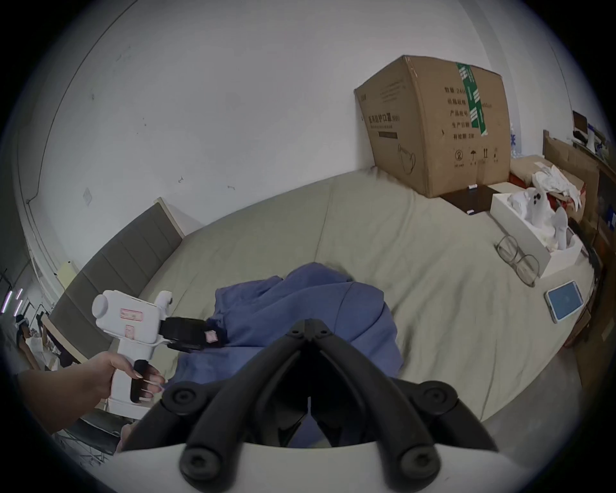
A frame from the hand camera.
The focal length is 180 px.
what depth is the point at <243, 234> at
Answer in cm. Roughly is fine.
78

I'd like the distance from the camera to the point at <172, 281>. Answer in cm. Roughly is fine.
68

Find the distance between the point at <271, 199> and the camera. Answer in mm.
1084

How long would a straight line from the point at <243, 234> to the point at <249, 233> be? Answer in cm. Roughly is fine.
4

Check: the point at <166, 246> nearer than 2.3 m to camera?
yes

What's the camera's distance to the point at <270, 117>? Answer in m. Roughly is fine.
0.86

